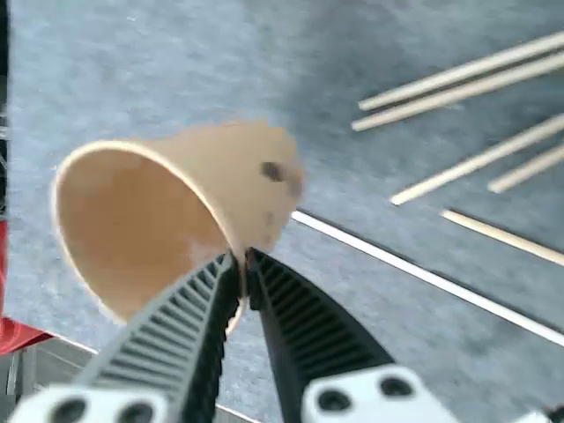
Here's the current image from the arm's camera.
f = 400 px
1. How far away does pixel (394,401) sit from the point where this was shot, in millimetres? Roughly is fine. Digits only.
72
2. Camera-to-pixel (531,377) range, in millimetres? Roughly is fine. Digits only.
227
3. Between pixel (204,290) and pixel (152,22), how much farther out is the latter, in millimetres? Roughly is fine. Digits only.
172
4. From where this photo was taken, how far away is pixel (422,77), in millimetres? Roughly is fine. Digits only.
227
5. From the camera's point of view, is pixel (67,290) or pixel (343,326) farther away?
pixel (67,290)
6. How far does pixel (204,290) sit from pixel (67,290), in millimetres? Roughly is fine. Digits only.
288
